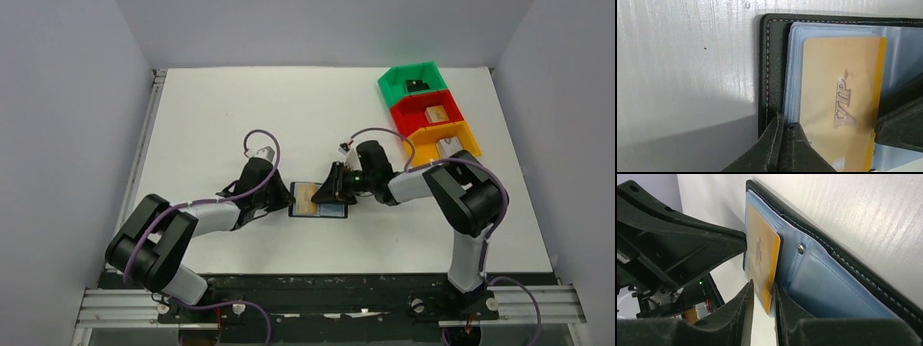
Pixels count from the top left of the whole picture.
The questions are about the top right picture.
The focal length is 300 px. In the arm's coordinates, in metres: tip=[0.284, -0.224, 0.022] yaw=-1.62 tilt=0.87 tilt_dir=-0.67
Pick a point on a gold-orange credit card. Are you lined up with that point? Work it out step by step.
Gold-orange credit card: pixel (841, 96)
Going straight down, the gripper lands at: (780, 124)
Error right in the picture ≈ 0.031 m
Error up in the picture ≈ 0.015 m
Picture right, in the arm's axes = (cos(yaw), sin(yaw)) = (cos(-1.62), sin(-1.62)) = (-0.049, -0.999)
Picture up, in the arm's axes = (-sin(yaw), cos(yaw)) = (0.999, -0.049)
Move = error right * picture right + error up * picture up = 0.031 * (-0.049, -0.999) + 0.015 * (0.999, -0.049) = (0.013, -0.032) m
Target = tip + move = (0.284, -0.224) + (0.013, -0.032) = (0.297, -0.256) m
Length of the move = sqrt(0.013^2 + (-0.032)^2) = 0.035 m
Lined up (within 0.02 m)? 0.035 >= 0.02, so no
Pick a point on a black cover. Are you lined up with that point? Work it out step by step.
Black cover: pixel (773, 58)
Going straight down, the gripper lands at: (780, 124)
Error right in the picture ≈ -0.006 m
Error up in the picture ≈ 0.036 m
Picture right, in the arm's axes = (cos(yaw), sin(yaw)) = (cos(-1.62), sin(-1.62)) = (-0.049, -0.999)
Picture up, in the arm's axes = (-sin(yaw), cos(yaw)) = (0.999, -0.049)
Move = error right * picture right + error up * picture up = -0.006 * (-0.049, -0.999) + 0.036 * (0.999, -0.049) = (0.036, 0.004) m
Target = tip + move = (0.284, -0.224) + (0.036, 0.004) = (0.320, -0.220) m
Length of the move = sqrt(0.036^2 + 0.004^2) = 0.036 m
Lined up (within 0.02 m)? 0.036 >= 0.02, so no
